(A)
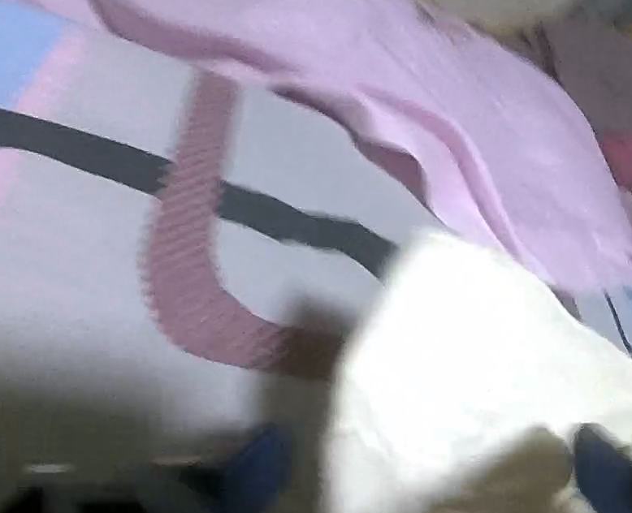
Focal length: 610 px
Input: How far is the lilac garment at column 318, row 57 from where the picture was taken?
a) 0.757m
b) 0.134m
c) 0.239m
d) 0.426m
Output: d)
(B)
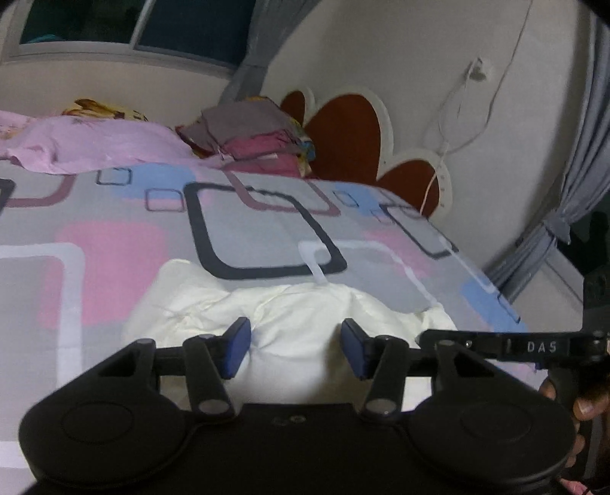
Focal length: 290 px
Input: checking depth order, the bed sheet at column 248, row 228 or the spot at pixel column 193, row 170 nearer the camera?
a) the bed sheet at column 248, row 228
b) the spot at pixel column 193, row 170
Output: a)
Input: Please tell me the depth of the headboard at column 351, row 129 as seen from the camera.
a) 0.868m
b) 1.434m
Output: b)
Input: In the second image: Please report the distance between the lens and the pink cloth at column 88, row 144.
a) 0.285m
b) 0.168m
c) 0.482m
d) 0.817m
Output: c)
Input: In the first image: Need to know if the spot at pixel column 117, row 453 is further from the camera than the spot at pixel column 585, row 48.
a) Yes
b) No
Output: b)
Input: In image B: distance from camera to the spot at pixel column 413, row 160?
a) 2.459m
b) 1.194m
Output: b)
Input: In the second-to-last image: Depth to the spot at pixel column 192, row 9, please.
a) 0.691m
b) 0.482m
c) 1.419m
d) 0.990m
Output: b)
